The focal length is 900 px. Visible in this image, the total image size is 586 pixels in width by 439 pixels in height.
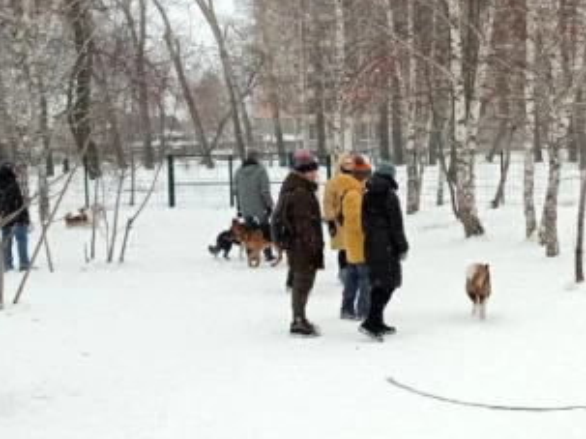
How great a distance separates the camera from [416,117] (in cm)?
2132

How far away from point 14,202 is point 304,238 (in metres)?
6.13

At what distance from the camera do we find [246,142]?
46.8 metres

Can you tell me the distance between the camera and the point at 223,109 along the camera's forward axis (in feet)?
197

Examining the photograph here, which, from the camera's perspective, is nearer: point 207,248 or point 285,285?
point 285,285

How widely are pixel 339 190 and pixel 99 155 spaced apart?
12.9 metres

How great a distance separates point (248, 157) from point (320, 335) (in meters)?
5.11

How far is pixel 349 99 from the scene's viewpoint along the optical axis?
18459 mm

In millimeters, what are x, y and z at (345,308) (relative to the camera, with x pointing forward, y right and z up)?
(8695, 510, -863)

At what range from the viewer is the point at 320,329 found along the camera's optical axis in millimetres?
8220

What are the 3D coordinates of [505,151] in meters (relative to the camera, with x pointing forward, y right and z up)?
(19.38, 4.67, 1.48)

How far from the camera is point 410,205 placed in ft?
65.9

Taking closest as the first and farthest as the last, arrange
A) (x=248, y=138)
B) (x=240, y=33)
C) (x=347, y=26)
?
(x=347, y=26) → (x=240, y=33) → (x=248, y=138)

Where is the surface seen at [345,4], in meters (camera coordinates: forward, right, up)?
(20.16, 1.19, 4.86)

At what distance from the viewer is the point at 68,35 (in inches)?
834

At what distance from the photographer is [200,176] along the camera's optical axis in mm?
26808

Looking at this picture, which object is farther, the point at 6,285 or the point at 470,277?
the point at 6,285

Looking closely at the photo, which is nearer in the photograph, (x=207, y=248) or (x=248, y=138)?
(x=207, y=248)

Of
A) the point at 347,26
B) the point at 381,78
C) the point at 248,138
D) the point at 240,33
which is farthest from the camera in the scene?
the point at 248,138

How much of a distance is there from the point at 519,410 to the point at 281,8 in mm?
24969

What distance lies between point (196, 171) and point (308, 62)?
20.1ft

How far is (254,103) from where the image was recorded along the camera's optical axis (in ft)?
160

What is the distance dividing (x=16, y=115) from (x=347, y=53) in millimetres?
8568
